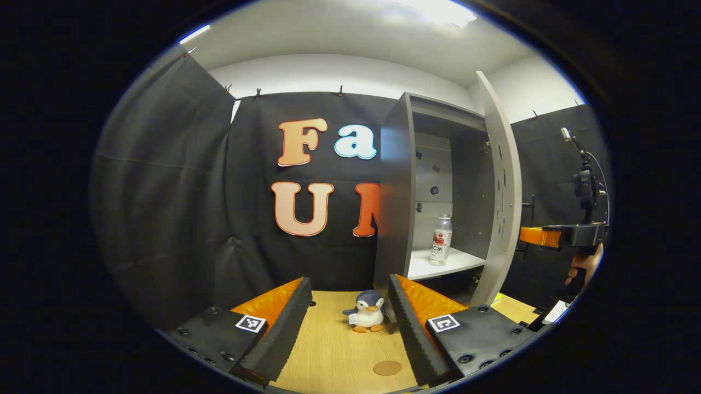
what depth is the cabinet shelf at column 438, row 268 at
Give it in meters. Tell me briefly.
0.475 metres from the camera.
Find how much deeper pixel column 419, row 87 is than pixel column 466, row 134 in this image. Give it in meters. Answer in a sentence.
I'd say 0.603 metres.
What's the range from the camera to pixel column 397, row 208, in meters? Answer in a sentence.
The depth is 0.543 metres.
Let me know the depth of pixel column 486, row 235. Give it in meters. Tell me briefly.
About 0.498 metres from the camera.
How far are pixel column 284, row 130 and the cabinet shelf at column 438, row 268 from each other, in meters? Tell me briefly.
Estimated: 1.066 metres.
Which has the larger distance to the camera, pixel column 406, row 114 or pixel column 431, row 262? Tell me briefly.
pixel column 431, row 262
